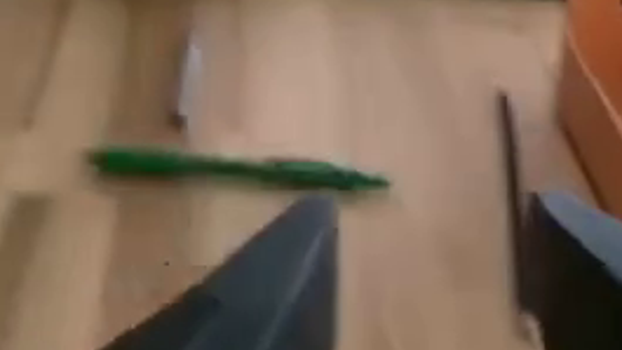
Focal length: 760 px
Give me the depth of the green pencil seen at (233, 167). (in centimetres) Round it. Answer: 36 cm
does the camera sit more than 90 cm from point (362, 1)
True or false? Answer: false
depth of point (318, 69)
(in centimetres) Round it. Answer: 44 cm
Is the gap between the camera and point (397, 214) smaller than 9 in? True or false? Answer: false
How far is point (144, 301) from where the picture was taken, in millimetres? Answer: 310 mm
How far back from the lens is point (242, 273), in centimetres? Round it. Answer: 8 cm
